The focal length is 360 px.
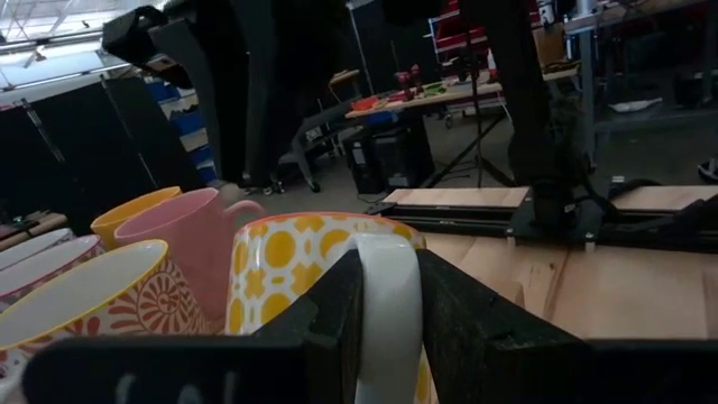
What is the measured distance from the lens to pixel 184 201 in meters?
0.34

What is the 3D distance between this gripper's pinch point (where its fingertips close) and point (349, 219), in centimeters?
2.3

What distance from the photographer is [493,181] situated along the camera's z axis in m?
2.63

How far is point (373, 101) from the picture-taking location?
340.1 cm

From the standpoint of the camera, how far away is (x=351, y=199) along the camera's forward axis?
3.06m

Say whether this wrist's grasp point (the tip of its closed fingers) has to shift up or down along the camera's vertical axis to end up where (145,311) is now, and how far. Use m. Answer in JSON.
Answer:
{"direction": "down", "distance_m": 0.031}

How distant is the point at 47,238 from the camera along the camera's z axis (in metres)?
0.31

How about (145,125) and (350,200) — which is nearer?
(350,200)

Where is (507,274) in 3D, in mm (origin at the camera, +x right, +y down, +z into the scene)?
(205, 97, 508)

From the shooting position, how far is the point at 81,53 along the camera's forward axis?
175.09 inches

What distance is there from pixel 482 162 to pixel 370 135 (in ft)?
3.12

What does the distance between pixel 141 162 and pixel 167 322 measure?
160.18 inches

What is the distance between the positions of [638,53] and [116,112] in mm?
4520

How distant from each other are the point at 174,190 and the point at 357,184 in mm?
2815

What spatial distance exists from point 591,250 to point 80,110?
4176mm

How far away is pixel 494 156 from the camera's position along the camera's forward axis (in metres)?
3.06

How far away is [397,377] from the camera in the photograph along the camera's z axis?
94 mm

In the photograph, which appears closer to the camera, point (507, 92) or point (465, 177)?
point (507, 92)

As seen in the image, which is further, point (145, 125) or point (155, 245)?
point (145, 125)

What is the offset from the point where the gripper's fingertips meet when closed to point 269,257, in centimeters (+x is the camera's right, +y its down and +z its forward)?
(-4.0, -0.2, 0.9)

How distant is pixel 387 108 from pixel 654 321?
111.02 inches

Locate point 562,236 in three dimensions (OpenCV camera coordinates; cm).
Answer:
(28.7, 4.5, 51.5)

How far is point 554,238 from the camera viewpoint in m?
0.52

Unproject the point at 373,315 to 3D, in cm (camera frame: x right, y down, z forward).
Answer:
(0.3, 2.7, 8.9)

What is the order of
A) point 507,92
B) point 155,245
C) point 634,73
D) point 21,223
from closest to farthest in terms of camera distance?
point 155,245 < point 507,92 < point 21,223 < point 634,73

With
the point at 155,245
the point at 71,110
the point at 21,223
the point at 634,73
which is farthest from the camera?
the point at 71,110

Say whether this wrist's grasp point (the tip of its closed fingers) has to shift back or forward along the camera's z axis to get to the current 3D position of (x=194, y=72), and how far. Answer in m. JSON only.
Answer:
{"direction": "forward", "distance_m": 0.063}
